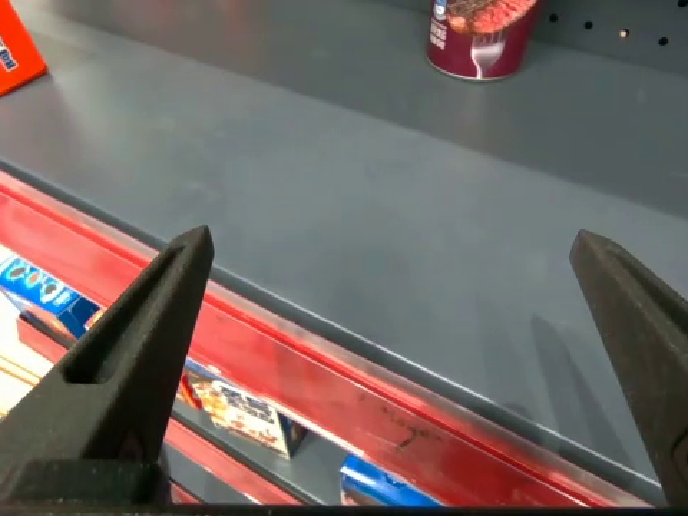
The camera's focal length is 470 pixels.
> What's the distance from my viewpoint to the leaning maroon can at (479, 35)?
about 332 millimeters
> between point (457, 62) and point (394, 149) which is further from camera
point (457, 62)
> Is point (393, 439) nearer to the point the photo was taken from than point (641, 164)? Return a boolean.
true
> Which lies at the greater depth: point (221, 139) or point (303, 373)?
point (221, 139)
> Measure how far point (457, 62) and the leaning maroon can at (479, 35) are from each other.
about 25 millimeters
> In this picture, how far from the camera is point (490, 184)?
about 269 millimeters
